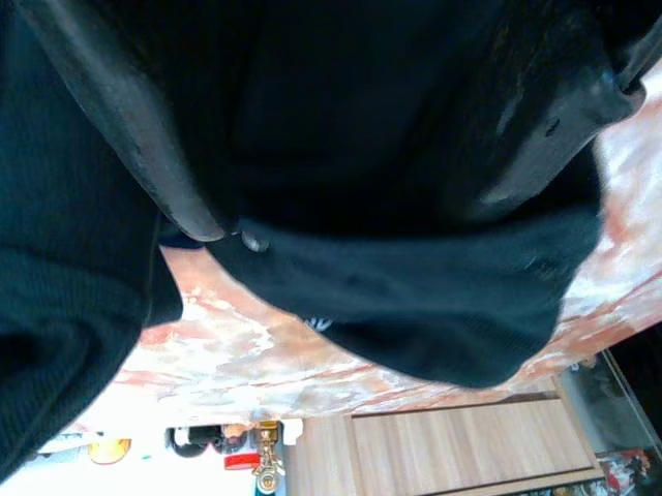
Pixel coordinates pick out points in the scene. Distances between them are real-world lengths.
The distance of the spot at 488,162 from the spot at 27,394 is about 114 millimetres.
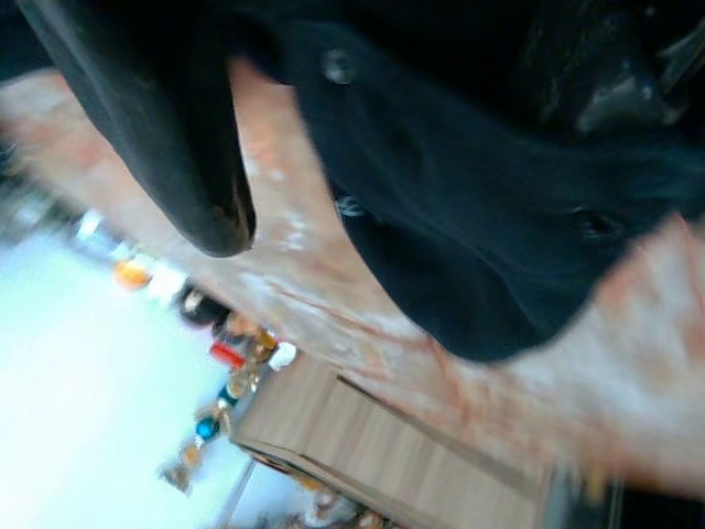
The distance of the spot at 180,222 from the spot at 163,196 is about 8 millimetres.
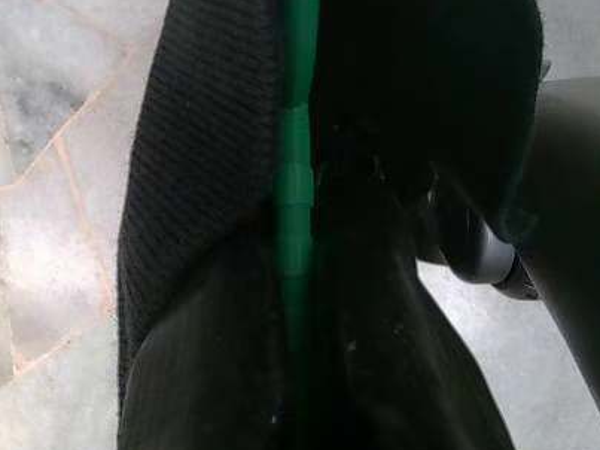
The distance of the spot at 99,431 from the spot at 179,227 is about 707 millimetres.
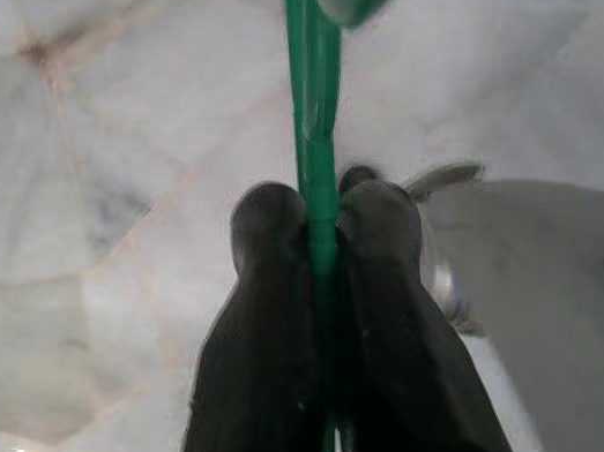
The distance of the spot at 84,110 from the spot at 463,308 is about 544 millimetres.
